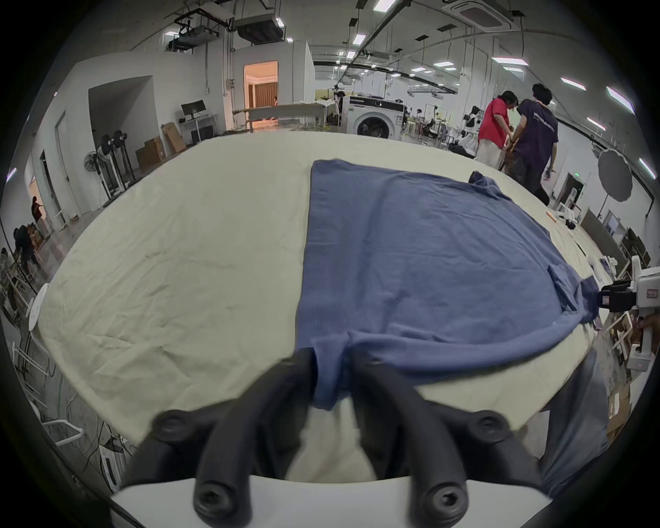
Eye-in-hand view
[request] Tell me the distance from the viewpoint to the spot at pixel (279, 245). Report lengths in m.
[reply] Estimated at 0.222m.
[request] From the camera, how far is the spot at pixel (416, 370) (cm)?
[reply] Depth: 10.6cm.
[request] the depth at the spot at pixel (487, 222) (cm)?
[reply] I'd say 31.8cm.
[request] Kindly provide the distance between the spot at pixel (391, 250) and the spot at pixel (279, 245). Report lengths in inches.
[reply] About 5.3in.
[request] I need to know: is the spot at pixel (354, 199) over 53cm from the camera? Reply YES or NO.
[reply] NO
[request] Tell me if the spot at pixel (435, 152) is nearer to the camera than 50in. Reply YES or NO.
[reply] YES
